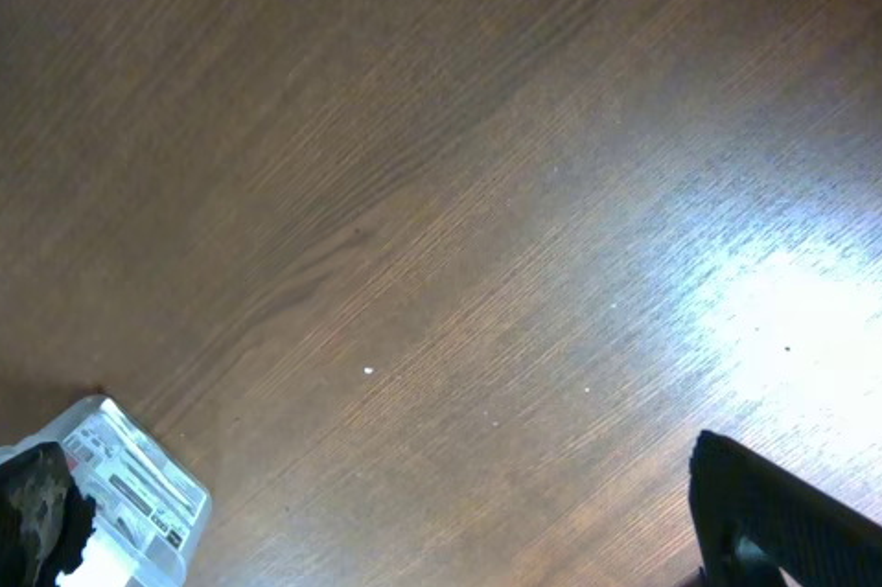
so is the small white labelled pack at (133, 492) left of the tool tip or what
(Y/N)
Y.
Determine if the end effector, advanced 26 cm along its pointing direction, would still be short of the small white labelled pack at (133, 492). (Y/N)
N.
